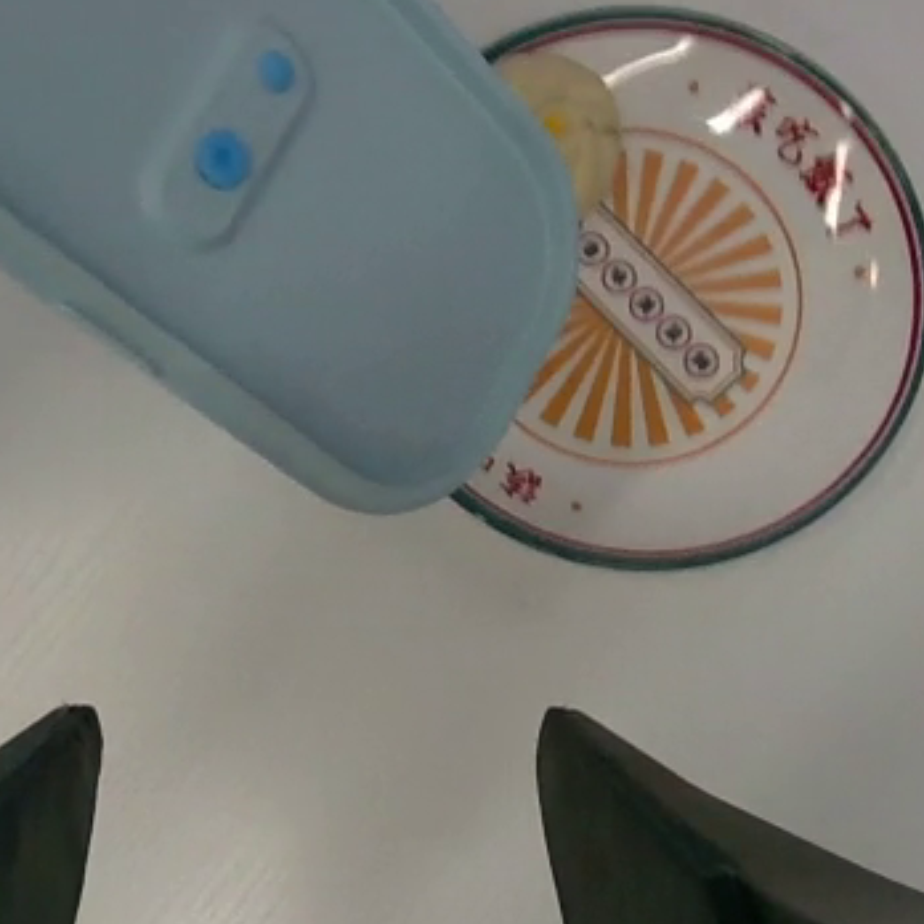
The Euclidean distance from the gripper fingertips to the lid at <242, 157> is 12.0 centimetres.
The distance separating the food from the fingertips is 27.6 centimetres.
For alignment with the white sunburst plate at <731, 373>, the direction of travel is right.
